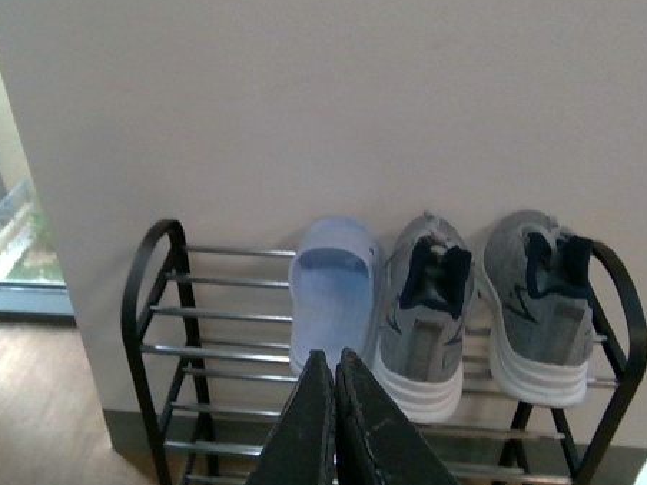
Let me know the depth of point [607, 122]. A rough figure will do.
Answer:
62 centimeters
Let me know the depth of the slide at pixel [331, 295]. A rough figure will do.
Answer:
60 centimeters
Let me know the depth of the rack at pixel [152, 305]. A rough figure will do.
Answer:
62 centimeters
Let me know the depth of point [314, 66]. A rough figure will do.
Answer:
60 centimeters
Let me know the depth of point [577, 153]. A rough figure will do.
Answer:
64 centimeters
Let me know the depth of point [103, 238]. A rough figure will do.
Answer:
74 centimeters
